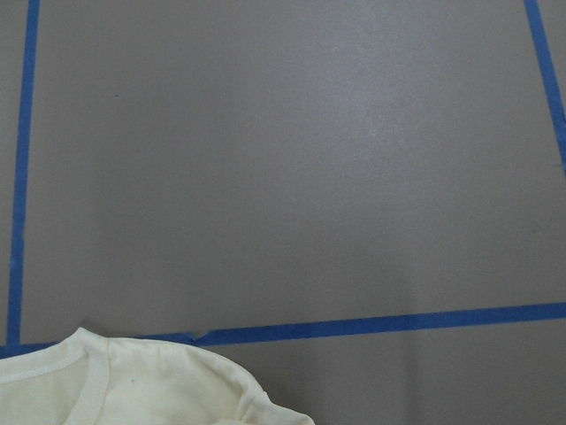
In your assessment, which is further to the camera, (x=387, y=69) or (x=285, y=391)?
(x=387, y=69)

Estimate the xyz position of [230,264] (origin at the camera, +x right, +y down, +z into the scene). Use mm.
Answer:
(-38, 37, 285)

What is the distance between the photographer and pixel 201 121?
0.310 metres

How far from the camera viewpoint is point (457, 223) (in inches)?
11.05

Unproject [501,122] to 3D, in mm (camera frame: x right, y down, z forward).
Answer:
(157, -64, 294)

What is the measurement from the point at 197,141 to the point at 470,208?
0.662 feet

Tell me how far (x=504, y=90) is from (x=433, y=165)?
3.10 inches

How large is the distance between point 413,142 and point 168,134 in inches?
7.16

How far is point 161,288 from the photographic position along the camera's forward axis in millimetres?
285

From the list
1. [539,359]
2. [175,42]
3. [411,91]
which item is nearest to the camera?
[539,359]

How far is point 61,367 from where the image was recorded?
0.276 meters

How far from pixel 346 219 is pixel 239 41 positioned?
16.5 cm

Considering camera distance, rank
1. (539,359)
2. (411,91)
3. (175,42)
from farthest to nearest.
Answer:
(175,42) → (411,91) → (539,359)

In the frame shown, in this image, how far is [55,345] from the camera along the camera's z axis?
27.8 centimetres

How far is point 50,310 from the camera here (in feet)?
0.940

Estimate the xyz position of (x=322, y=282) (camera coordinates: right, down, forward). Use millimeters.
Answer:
(26, 48, 278)

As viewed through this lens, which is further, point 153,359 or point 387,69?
point 387,69

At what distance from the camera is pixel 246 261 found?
28.5cm

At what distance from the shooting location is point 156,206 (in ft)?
0.979

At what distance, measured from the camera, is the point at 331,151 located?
29.8 centimetres

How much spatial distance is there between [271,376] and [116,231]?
0.492 ft

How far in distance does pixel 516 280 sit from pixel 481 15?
201 mm

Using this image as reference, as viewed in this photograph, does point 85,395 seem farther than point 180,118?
No
